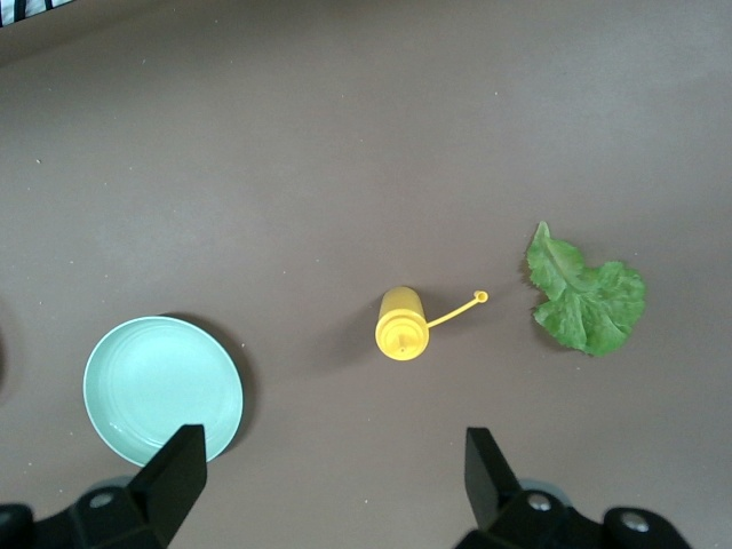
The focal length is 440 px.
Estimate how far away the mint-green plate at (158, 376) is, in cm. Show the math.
Actual size ≈ 19.6 cm
Edges: (83, 395), (240, 384)
Apparent size = √((240 - 83)² + (395 - 384)²) = 157 px
Distance from the camera = focal length × actual size / apparent size = 440 × 19.6 / 157 = 54.9 cm
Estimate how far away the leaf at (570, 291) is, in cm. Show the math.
Actual size ≈ 13.5 cm
Edges: (531, 271), (632, 324)
Apparent size = √((632 - 531)² + (324 - 271)²) = 114 px
Distance from the camera = focal length × actual size / apparent size = 440 × 13.5 / 114 = 52.1 cm
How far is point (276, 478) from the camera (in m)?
0.570
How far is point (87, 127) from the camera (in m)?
0.522
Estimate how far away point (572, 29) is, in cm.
48.1
